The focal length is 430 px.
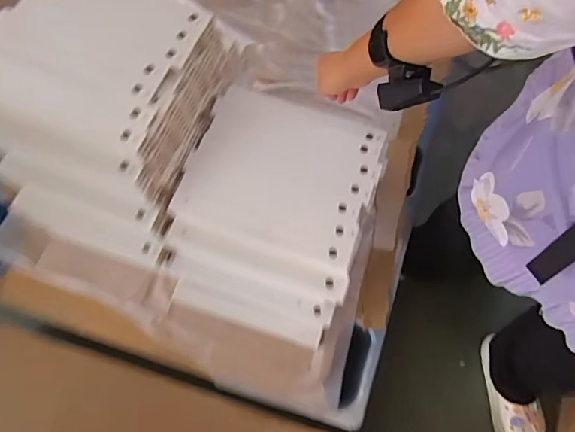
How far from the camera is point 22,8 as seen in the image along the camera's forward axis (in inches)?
29.80

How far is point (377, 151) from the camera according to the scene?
0.813m

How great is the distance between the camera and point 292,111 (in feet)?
2.818

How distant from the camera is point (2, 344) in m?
1.007

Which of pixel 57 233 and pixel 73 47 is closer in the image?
pixel 73 47

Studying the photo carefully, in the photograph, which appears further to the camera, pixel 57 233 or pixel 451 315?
pixel 451 315

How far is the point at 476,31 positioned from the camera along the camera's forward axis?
328mm

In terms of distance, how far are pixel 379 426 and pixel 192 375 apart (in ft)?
1.616

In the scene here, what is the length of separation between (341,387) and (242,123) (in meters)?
0.576

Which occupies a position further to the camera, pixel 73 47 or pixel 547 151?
pixel 73 47

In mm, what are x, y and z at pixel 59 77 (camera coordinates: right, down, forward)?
(-399, -240, 739)

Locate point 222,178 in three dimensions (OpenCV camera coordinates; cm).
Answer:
(-12.1, -6.9, 79.1)

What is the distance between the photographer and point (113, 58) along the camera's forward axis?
2.417ft

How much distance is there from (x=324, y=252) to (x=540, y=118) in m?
0.367

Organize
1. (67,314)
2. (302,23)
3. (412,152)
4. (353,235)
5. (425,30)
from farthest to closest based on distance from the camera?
(302,23)
(412,152)
(67,314)
(353,235)
(425,30)

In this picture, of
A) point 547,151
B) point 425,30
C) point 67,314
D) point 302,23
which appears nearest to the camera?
point 425,30

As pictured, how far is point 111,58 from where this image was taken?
29.06 inches

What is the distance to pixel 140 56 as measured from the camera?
0.720m

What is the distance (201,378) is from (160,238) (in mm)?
320

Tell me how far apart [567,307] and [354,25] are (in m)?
0.993

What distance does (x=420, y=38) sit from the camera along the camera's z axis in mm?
414

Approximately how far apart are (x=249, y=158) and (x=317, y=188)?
0.143 metres

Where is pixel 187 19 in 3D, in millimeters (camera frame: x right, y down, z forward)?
(-176, -344, 751)
